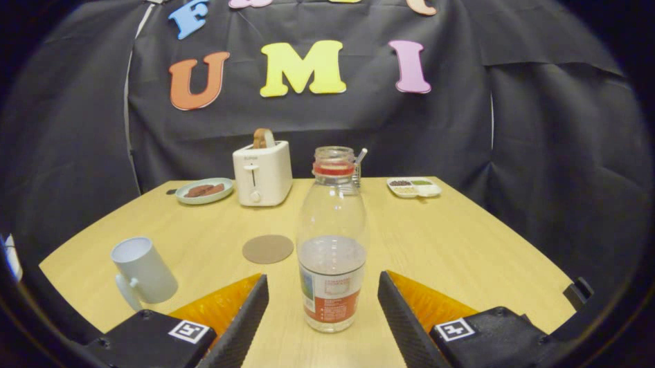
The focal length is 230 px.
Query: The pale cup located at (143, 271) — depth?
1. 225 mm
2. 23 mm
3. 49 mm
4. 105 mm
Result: 1
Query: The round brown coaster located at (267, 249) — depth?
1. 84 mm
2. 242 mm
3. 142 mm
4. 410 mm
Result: 4
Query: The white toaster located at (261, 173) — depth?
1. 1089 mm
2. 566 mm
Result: 2
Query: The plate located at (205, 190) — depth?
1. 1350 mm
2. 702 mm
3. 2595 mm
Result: 2
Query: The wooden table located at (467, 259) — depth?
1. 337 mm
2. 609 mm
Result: 1
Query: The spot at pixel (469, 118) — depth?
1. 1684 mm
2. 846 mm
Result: 2
